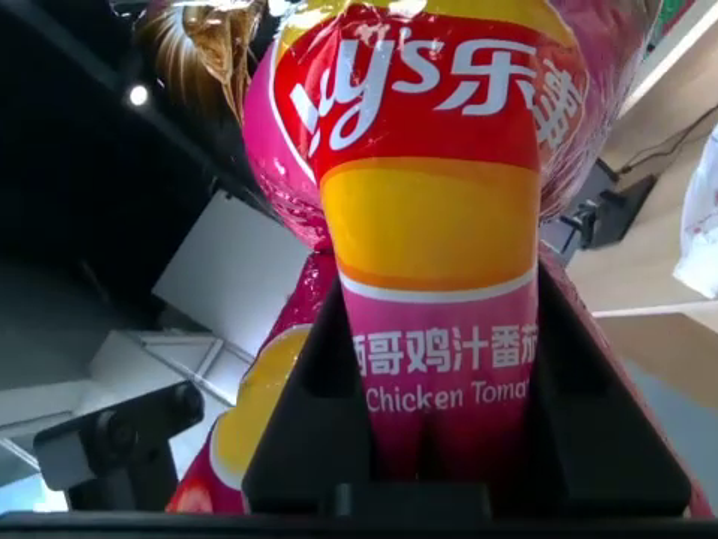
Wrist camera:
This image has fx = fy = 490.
Operator: Would you say the point at column 311, row 361 sits under 50 millimetres away from the camera?
Robot: No
Operator: How far away does the point at column 427, row 69 sit from the point where this was shot? No need to be exact. Don't use digits.
Robot: Sixty-six millimetres
Operator: Taking 300 millimetres as the threshold, is the point at column 714, row 282 beyond it from the camera?
Robot: Yes
Operator: Let me know the depth of the point at column 283, row 506. No need to be exact. Don't use digits.
Robot: Sixty-five millimetres
Operator: How far into the scene is the point at column 585, row 382, counting from the camera? No need to be exact. Don't use digits.
Robot: Seventy-six millimetres
Operator: Tell me the distance between the point at column 427, row 69 and the point at column 311, row 361. No need to be exact. Don't use digits.
Robot: Fifty millimetres
Operator: How far away from the viewer does the point at column 566, row 340 sit? No need to be exact. Don't use digits.
Robot: Eighty-two millimetres
